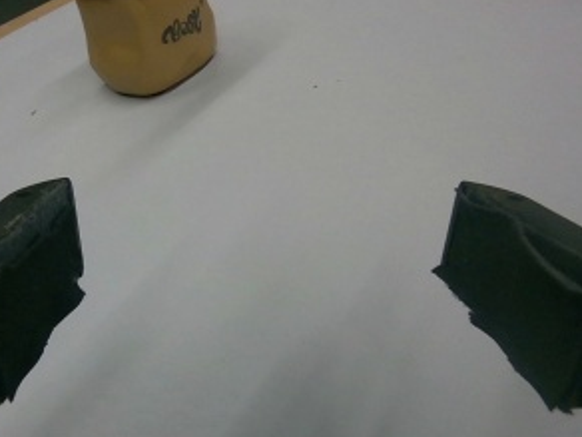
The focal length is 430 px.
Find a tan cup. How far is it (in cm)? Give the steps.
Position in the image: (150, 34)
Opposite edges: (86, 38), (216, 38)
Size in the image = 216 − 86 = 130 px
Real size ≈ 8.0 cm
Depth = focal length × real size / size in the image = 430 × 8.0 / 130 = 26.5 cm
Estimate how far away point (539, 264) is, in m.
0.071
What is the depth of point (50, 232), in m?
0.086
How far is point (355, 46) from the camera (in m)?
0.275
